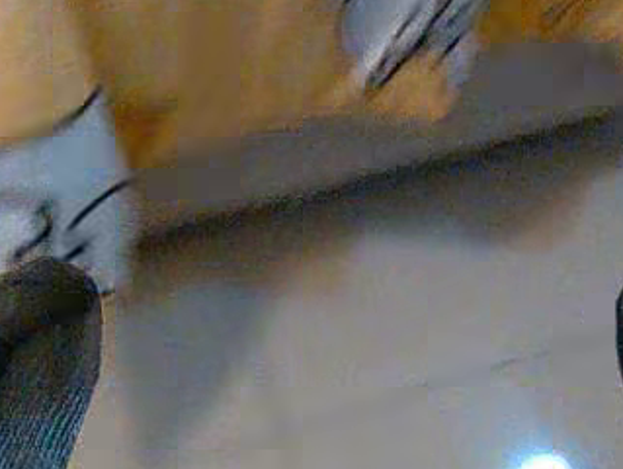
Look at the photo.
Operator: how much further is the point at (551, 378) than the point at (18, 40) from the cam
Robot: 28.9 cm
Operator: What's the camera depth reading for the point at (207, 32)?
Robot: 60.2 cm
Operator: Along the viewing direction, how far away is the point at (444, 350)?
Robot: 83.9 cm
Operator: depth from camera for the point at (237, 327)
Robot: 84.7 cm
